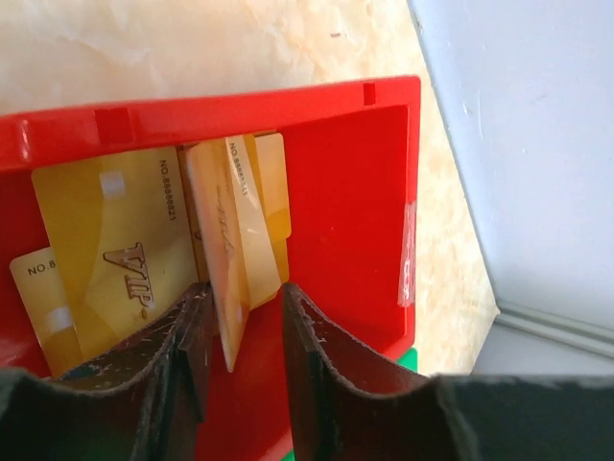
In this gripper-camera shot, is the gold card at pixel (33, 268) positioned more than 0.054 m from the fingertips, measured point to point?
yep
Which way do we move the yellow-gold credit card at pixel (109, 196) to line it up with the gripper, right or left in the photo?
right
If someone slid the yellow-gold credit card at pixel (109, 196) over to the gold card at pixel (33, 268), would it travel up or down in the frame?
down
